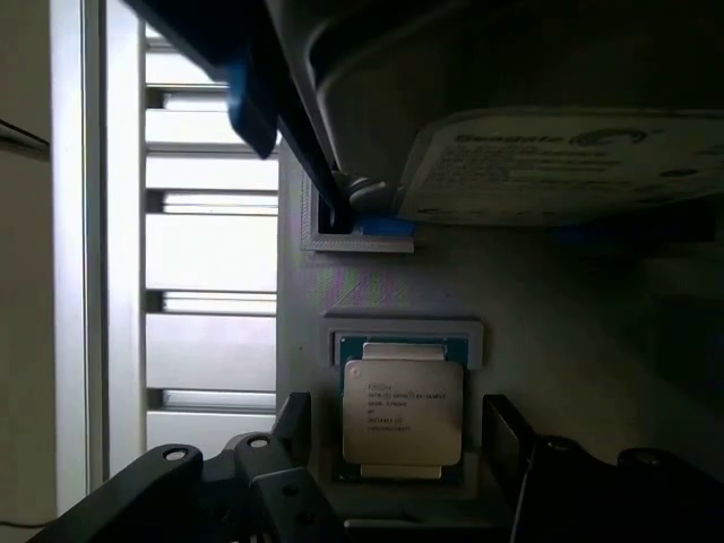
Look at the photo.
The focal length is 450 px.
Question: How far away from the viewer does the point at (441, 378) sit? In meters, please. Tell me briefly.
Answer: Approximately 0.153 m.

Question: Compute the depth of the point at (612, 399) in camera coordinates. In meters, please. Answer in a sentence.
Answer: I'd say 0.166 m.

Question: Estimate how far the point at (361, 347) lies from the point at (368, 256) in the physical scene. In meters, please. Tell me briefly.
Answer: Around 0.034 m, point to point.

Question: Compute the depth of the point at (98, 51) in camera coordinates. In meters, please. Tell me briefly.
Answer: Maybe 0.172 m.

